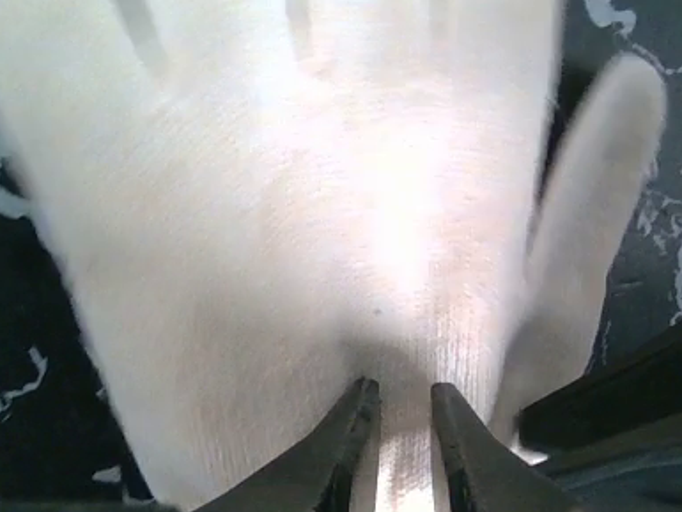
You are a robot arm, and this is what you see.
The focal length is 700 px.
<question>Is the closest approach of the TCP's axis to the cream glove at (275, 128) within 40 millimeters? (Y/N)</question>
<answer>N</answer>
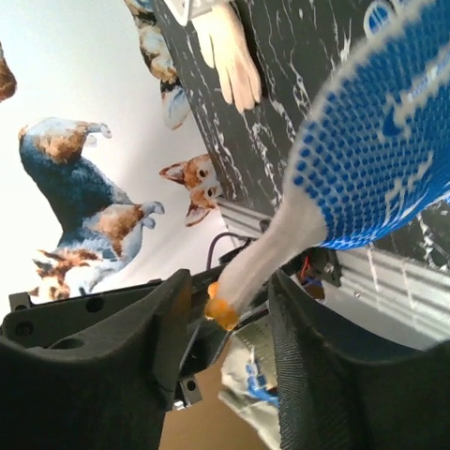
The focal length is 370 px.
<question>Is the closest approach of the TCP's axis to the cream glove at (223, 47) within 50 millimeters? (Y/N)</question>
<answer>N</answer>
